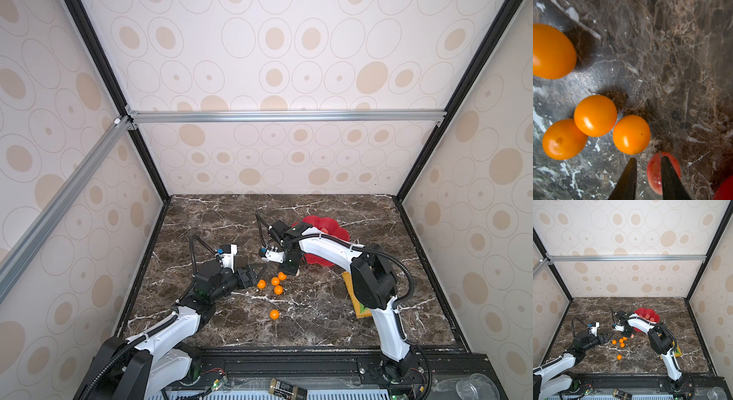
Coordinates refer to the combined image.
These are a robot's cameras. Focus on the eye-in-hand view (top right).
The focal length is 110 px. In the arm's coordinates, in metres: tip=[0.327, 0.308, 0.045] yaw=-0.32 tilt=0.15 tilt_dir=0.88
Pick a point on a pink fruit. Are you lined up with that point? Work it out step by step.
Pink fruit: pixel (652, 171)
Going straight down, the gripper lands at: (647, 138)
Error right in the image ≈ 0.004 m
Error up in the image ≈ -0.016 m
Image right, in the arm's axes = (cos(yaw), sin(yaw)) = (cos(-0.32), sin(-0.32)) = (0.949, -0.315)
Image up, in the arm's axes = (-sin(yaw), cos(yaw)) = (0.315, 0.949)
Move = error right × image right + error up × image up = 0.004 × (0.949, -0.315) + (-0.016) × (0.315, 0.949) = (-0.001, -0.016) m
Target = tip + move = (0.327, 0.308) + (-0.001, -0.016) = (0.326, 0.292) m
Distance to move = √((-0.001)² + (-0.016)²) = 0.016 m
Lined up (within 0.02 m)? 0.016 < 0.02, so yes
